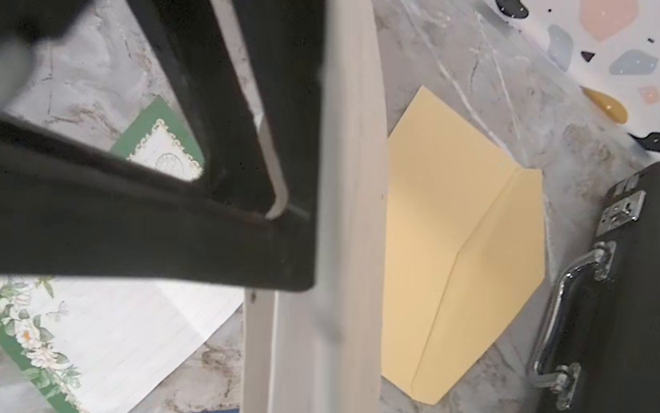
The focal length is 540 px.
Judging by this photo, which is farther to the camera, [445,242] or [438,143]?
[438,143]

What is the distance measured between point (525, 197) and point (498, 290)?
0.296 ft

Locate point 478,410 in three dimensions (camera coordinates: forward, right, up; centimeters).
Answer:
(37.9, 10.8, -13.9)

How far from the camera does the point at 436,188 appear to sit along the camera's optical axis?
43.9 centimetres

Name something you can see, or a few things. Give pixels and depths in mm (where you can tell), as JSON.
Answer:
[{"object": "cream envelope", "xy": [346, 153]}, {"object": "yellow envelope", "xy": [454, 253], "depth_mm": 419}]

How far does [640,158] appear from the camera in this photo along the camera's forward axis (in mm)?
537

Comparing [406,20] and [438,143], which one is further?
[406,20]

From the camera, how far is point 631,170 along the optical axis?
51.7cm

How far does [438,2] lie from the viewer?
516 mm

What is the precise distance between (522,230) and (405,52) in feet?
0.570

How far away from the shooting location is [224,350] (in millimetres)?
341

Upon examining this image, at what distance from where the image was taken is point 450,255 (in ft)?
1.370

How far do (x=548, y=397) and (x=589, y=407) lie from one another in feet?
0.131

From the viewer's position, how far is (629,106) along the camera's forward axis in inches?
21.56

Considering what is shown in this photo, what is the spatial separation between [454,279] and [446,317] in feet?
0.098

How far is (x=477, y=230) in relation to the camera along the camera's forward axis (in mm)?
435

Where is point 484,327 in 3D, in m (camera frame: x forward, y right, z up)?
(0.381, 0.111, -0.082)

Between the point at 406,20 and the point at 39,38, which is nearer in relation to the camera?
the point at 39,38
